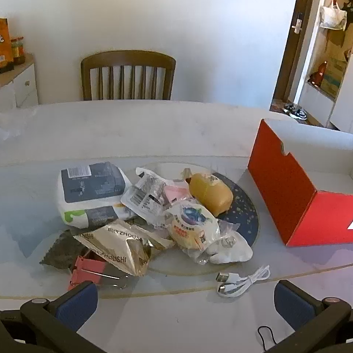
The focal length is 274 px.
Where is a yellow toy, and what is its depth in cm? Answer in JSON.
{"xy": [211, 194], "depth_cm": 39.6}
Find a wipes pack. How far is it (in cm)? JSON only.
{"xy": [90, 190], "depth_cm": 35.2}
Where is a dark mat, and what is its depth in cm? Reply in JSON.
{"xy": [244, 208], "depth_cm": 44.0}
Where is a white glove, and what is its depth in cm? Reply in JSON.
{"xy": [230, 250], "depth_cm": 34.2}
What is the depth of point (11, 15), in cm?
81.7
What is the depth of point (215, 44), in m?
1.169
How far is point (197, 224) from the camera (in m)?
0.331
